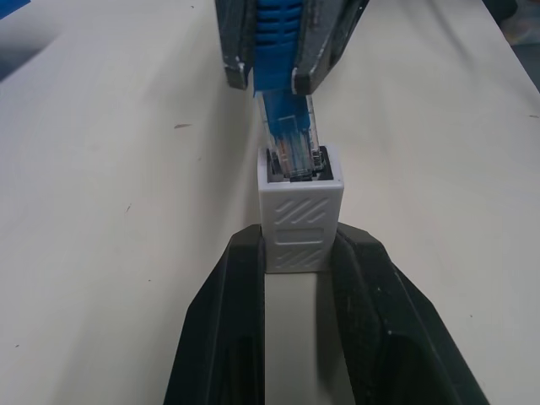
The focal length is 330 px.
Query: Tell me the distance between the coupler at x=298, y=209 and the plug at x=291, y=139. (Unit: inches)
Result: approx. 0.7 inches
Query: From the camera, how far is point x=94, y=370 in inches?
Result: approx. 3.4 inches
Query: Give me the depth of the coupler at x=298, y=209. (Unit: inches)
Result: approx. 3.2 inches
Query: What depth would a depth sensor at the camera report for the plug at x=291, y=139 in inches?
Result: approx. 3.0 inches
